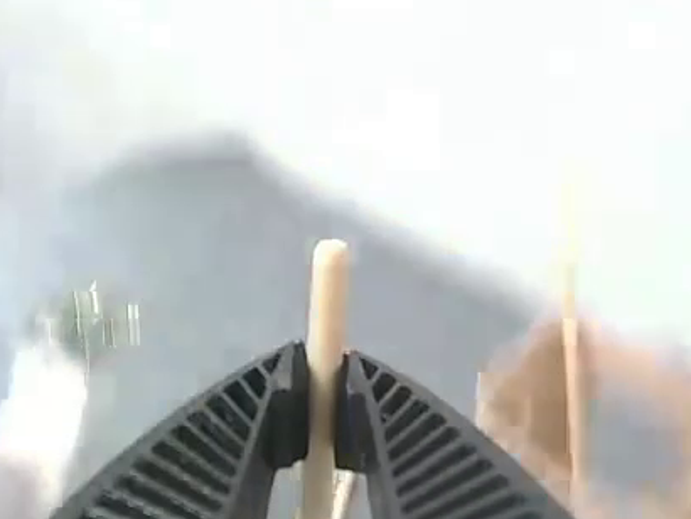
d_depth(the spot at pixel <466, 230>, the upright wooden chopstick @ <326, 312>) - 46.4 centimetres
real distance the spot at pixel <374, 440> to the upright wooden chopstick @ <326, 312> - 2.7 centimetres
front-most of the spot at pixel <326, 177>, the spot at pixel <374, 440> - the spot at pixel <374, 440>
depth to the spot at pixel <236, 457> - 10.0 centimetres
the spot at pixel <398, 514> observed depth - 8.8 centimetres
